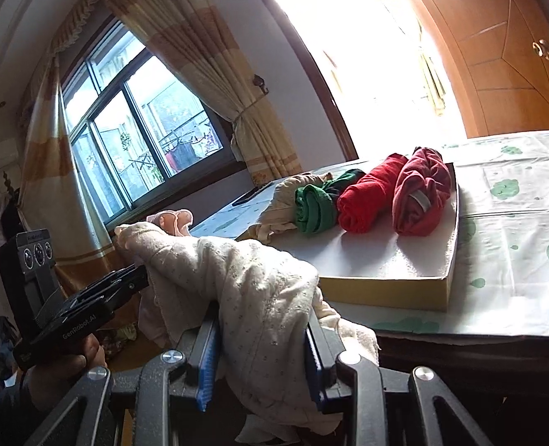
Please report the distance between the lens and the darker red roll at 422,197. Report lengths in cm. Leave out the unit.
Answer:
23.4
From where this photo was taken, how far away is pixel 309,137 in cm? Leave out the unit.
Answer:
128.5
Which has the larger depth value, pixel 376,301 or pixel 207,390?
Answer:
pixel 376,301
Between the shallow yellow tray at 388,287 and pixel 412,191, which is nearer the lens?
Answer:
shallow yellow tray at 388,287
Would pixel 104,133 be farther from the viewpoint than pixel 229,373? Reply YES or NO.
Answer:
YES
